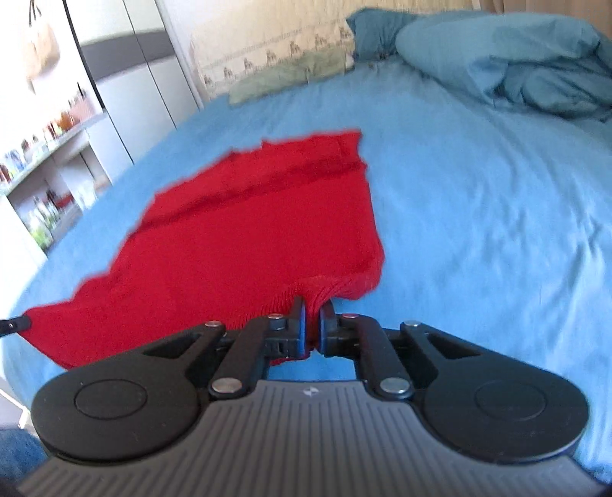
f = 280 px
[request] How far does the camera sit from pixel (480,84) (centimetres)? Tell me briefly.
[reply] From the viewpoint of this photo, pixel (480,84) is 44.1cm away.
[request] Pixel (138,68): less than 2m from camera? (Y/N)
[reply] Y
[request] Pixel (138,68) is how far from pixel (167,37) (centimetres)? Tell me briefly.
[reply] The Euclidean distance from pixel (167,37) to pixel (138,68) measures 51.7cm.
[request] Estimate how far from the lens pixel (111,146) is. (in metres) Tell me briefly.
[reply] The range from the camera to pixel (111,146) is 1.039m.
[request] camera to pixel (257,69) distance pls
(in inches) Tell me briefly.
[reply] Measured from the camera, pixel (257,69) is 59.6in away.
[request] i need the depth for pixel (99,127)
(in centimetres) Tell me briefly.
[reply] The range from the camera to pixel (99,127) is 99.1cm.
